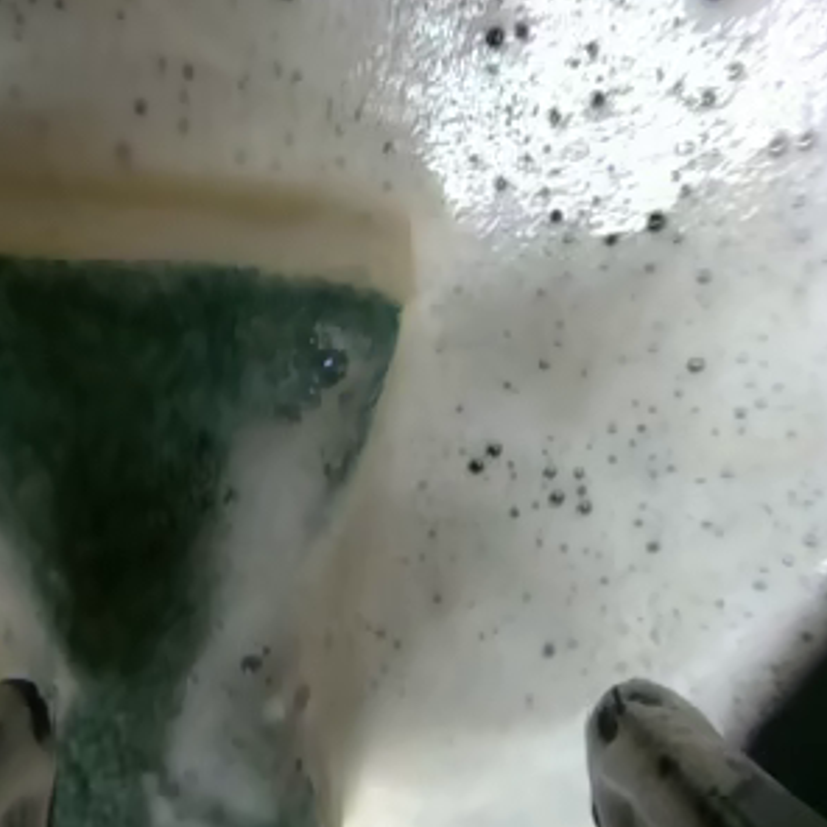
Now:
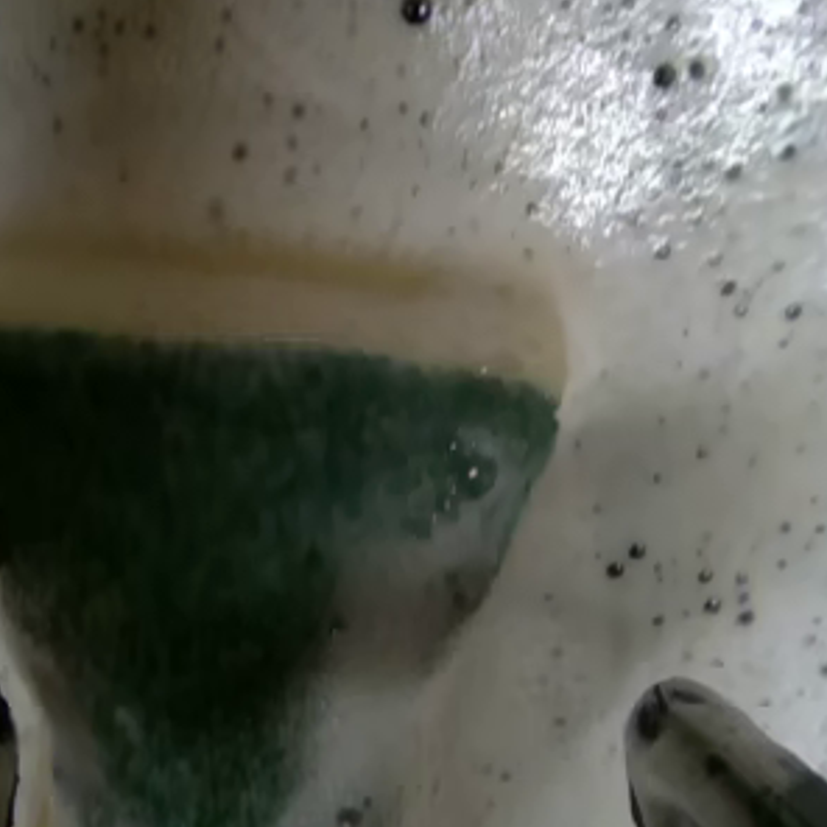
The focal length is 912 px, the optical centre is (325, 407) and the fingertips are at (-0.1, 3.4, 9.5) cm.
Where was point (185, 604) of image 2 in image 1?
[101, 479]
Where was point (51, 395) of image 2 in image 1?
out of view
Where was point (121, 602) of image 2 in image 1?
[49, 479]
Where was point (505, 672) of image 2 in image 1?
[386, 549]
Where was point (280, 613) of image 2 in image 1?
[181, 485]
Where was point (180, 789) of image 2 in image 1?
[106, 639]
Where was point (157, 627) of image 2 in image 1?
[80, 498]
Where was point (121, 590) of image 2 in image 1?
[48, 470]
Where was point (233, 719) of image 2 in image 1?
[146, 576]
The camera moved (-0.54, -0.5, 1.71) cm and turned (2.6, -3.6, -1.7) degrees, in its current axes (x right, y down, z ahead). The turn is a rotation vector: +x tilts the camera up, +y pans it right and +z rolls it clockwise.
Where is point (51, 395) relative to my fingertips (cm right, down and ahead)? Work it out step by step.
Match in image 1: out of view, so can't triangulate
Depth ~ 8.7 cm
Right of the camera = (x - centre x) * depth / focal length = (51 - 325) * 8.7 / 912 = -2.6 cm
Down from the camera = (y - centre y) * depth / focal length = (395 - 407) * 8.7 / 912 = -0.1 cm
From the fingertips = (right, down, depth) - fingertips = (-2.6, -0.1, 8.7) - (-0.1, 3.4, 9.5) = (-2.5, -3.5, -0.8) cm
Between the fingers? no
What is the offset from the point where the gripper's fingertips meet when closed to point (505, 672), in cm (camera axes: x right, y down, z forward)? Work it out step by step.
Match in image 1: (386, 549)
Lens distortion: small
Corrected for the turn = (386, 549) rotated by (-2.6, 3.6, 1.7) degrees = (440, 595)
Shift in y = 595 - 672 = -77 px
Pixels from centre = 595 - 407 = 188 px
Depth = (focal length * move down - pixels from centre * move ahead) / shift = (912 * (-0.5) - 188 * 1.71) / (-77) = (-456 - 321.48) / (-77) = -777.48 / (-77) = 10.1 cm
Right of the camera = (x - centre x) * depth / focal length = (505 - 325) * 10.1 / 912 = 2.0 cm
Down from the camera = (y - centre y) * depth / focal length = (672 - 407) * 10.1 / 912 = 2.9 cm
From the fingertips = (right, down, depth) - fingertips = (2.0, 2.9, 10.1) - (-0.1, 3.4, 9.5) = (2.1, -0.5, 0.6) cm
Between the fingers? maybe
